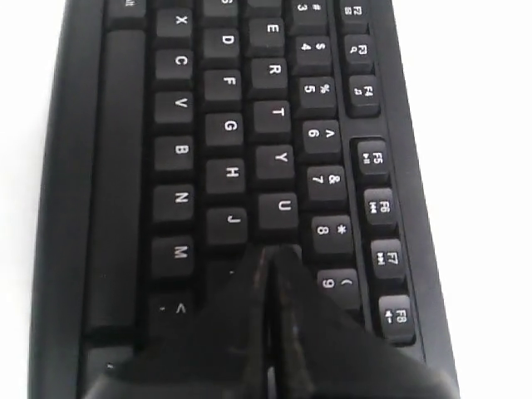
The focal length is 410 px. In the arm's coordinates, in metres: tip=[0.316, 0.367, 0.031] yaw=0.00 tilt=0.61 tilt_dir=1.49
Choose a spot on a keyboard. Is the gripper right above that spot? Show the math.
Keyboard: at (219, 125)
Spot straight below the gripper: (264, 296)
Error right in the image ≈ -0.018 m
Error up in the image ≈ 0.065 m
Image right, in the arm's axes = (cos(yaw), sin(yaw)) = (cos(0.00), sin(0.00)) = (1.000, 0.000)
Image up, in the arm's axes = (-sin(yaw), cos(yaw)) = (0.000, 1.000)
Move = error right * image right + error up * image up = -0.018 * (1.000, 0.000) + 0.065 * (0.000, 1.000) = (-0.018, 0.065) m
Target = tip + move = (0.316, 0.367) + (-0.018, 0.065) = (0.298, 0.432) m
Length of the move = sqrt((-0.018)^2 + 0.065^2) = 0.067 m
Lined up (within 0.02 m)? 0.067 >= 0.02, so no
